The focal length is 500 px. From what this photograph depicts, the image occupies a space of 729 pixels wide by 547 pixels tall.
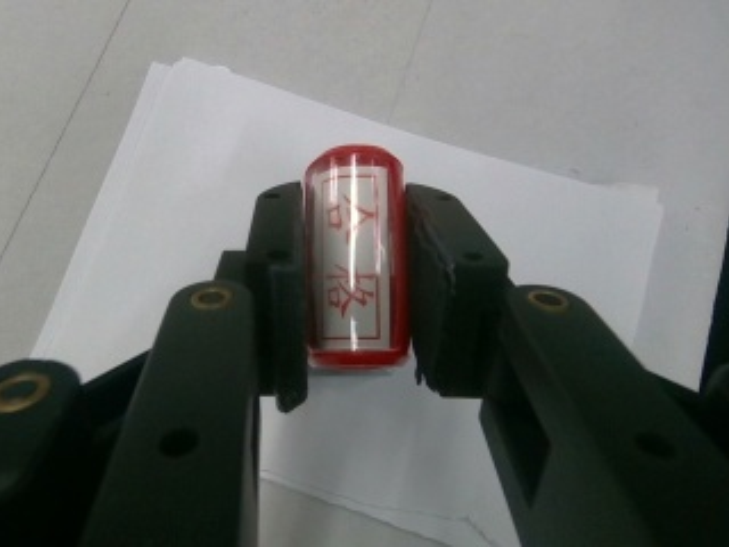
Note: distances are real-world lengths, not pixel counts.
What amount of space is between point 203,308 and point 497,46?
0.137 metres

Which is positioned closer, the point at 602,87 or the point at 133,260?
the point at 133,260

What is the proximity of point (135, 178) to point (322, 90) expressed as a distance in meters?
0.063

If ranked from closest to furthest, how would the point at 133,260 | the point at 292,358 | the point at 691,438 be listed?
the point at 691,438 → the point at 292,358 → the point at 133,260

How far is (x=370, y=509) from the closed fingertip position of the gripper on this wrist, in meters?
0.071

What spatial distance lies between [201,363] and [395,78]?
0.403 ft

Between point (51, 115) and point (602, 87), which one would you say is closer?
point (51, 115)

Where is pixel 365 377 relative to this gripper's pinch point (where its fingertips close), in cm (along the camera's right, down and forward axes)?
(0.5, 3.3, 2.9)

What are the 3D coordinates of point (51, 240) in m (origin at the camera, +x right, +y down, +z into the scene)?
(-0.090, -0.010, 0.135)

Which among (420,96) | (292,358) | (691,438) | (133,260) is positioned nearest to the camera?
(691,438)

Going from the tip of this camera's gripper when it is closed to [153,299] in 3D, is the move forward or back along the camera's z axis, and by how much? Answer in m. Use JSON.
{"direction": "forward", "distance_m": 0.026}

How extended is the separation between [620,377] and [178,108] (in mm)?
135

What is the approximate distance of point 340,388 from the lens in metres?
0.135

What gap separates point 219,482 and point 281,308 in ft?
0.127

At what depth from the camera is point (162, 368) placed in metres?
0.062

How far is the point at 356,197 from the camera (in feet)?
0.343

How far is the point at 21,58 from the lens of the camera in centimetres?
14.4

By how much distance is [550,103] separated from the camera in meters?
0.162

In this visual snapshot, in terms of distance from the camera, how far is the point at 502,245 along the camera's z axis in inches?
5.82

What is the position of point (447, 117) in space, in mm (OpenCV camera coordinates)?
(25, -48, 157)

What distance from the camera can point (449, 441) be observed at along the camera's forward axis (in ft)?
0.445

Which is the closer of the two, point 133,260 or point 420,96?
point 133,260

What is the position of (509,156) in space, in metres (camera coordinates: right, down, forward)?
(0.044, -0.036, 0.156)

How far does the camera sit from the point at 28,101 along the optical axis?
0.141 metres

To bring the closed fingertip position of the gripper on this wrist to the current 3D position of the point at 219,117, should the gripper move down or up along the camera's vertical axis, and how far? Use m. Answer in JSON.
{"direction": "up", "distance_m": 0.043}

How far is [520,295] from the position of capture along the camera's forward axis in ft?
0.272

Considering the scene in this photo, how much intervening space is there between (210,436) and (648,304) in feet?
0.457
